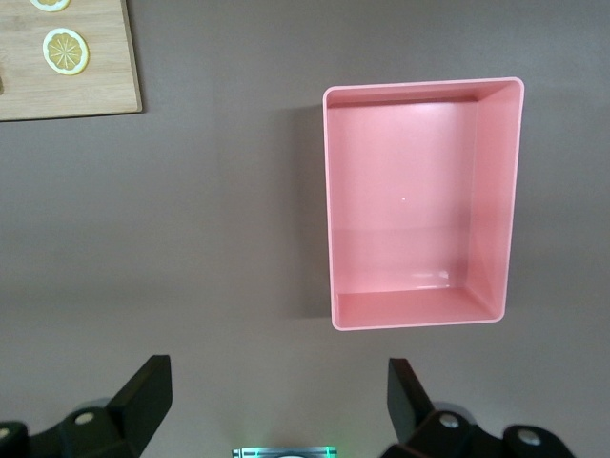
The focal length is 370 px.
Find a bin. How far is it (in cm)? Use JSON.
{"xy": [420, 191], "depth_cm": 56.9}
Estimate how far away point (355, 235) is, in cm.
58.6
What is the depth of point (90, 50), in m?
0.502
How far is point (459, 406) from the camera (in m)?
0.669
